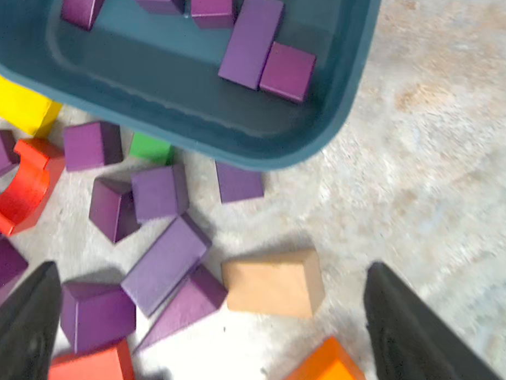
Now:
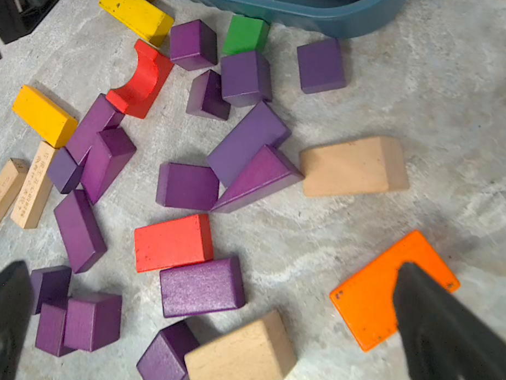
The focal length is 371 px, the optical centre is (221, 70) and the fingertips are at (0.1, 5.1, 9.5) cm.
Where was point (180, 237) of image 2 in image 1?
[98, 375]
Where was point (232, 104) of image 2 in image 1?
[145, 217]
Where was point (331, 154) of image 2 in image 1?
[255, 273]
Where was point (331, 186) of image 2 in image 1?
[256, 305]
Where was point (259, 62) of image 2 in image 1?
[175, 173]
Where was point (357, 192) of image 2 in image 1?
[282, 314]
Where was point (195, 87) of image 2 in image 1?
[98, 189]
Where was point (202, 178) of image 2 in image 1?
[116, 303]
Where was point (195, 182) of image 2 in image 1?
[109, 308]
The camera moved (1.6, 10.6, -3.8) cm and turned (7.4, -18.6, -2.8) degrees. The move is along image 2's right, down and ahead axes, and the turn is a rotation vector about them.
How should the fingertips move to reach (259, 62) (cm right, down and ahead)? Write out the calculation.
In image 1: (175, 173)
Lens distortion: small
With the camera's turn undone = (175, 173) rotated by (-7.4, 18.6, 2.8) degrees = (291, 229)
Shift in y = 229 − 62 = 167 px
Pixels from centre = 229 − 70 = 159 px
Depth = (focal length × move down − pixels from centre × move ahead) / shift = (371 × 10.6 − 159 × (-3.8)) / 167 = (3932.6 − (-604.2)) / 167 = 4536.8 / 167 = 27.2 cm
Right of the camera = (x − centre x) × depth / focal length = (259 − 221) × 27.2 / 371 = 2.8 cm
Down from the camera = (y − centre y) × depth / focal length = (62 − 70) × 27.2 / 371 = -0.6 cm
From the fingertips = (right, down, depth) − fingertips = (2.8, -0.6, 27.2) − (0.1, 5.1, 9.5) = (2.7, -5.7, 17.7) cm
Would closing now pinch that exact spot? no
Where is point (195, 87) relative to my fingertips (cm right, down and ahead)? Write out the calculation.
In image 1: (98, 189)
Lens distortion: small
With the camera's turn undone = (98, 189) rotated by (-7.4, 18.6, 2.8) degrees = (213, 233)
Shift in y = 233 − 87 = 146 px
Pixels from centre = 233 − 70 = 163 px
Depth = (focal length × move down − pixels from centre × move ahead) / shift = (371 × 10.6 − 163 × (-3.8)) / 146 = (3932.6 − (-619.4)) / 146 = 4552 / 146 = 31.2 cm
Right of the camera = (x − centre x) × depth / focal length = (195 − 221) × 31.2 / 371 = -2.2 cm
Down from the camera = (y − centre y) × depth / focal length = (87 − 70) × 31.2 / 371 = 1.4 cm
From the fingertips = (right, down, depth) − fingertips = (-2.2, 1.4, 31.2) − (0.1, 5.1, 9.5) = (-2.3, -3.7, 21.7) cm
Would closing now pinch that exact spot? no
